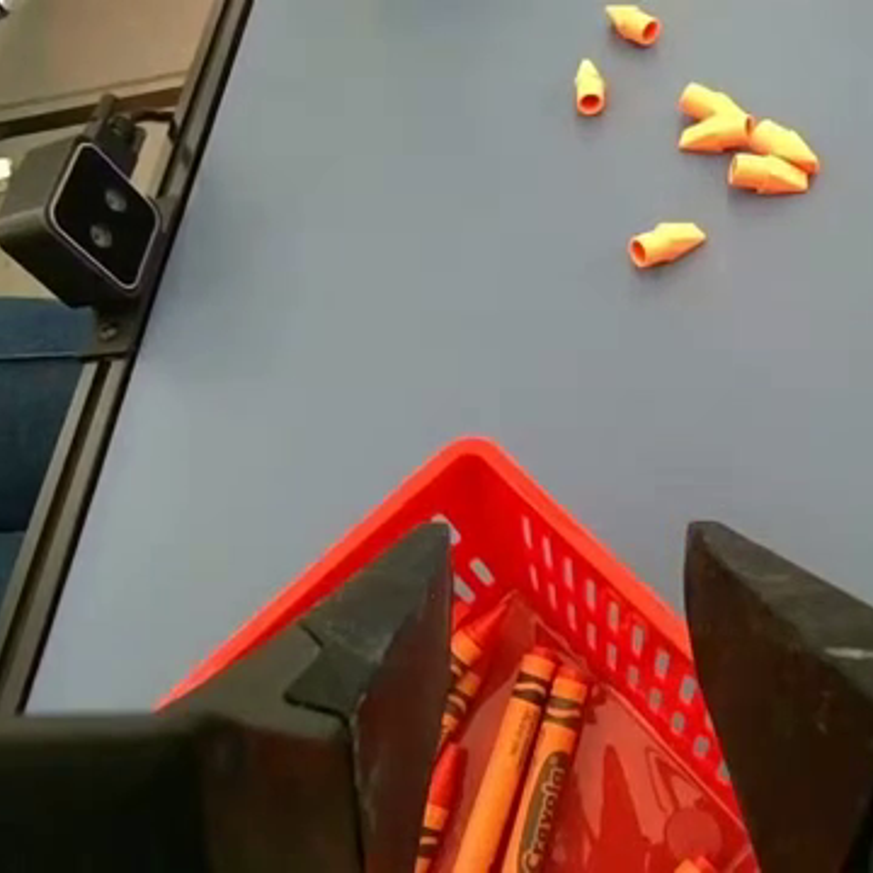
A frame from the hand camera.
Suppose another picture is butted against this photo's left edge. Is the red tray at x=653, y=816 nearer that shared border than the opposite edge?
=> No
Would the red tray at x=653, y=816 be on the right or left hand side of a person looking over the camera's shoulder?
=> Right
